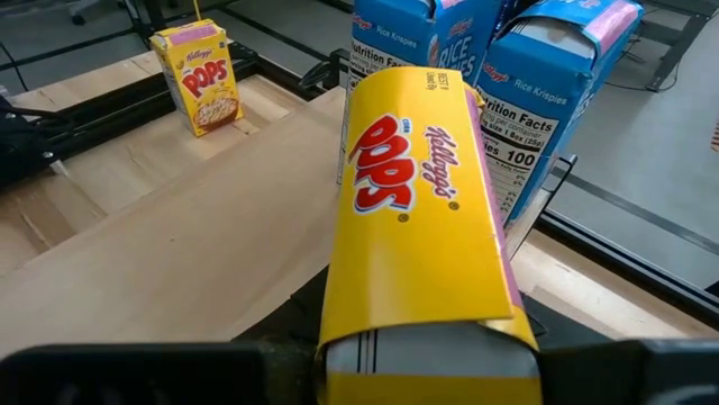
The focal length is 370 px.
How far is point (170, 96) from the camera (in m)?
0.525
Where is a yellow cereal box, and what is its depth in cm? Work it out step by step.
Position in the image: (191, 45)
Endpoints: (183, 26), (222, 125)
Span in the image = sqrt((222 - 183)**2 + (125 - 26)**2) = 106 px
Real span ~ 13.0 cm
Depth = focal length * real span / span in the image = 370 * 13.0 / 106 = 45.4 cm
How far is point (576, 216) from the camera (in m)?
1.677
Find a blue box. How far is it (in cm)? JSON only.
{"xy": [555, 50], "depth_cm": 12.2}
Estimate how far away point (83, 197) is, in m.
0.407
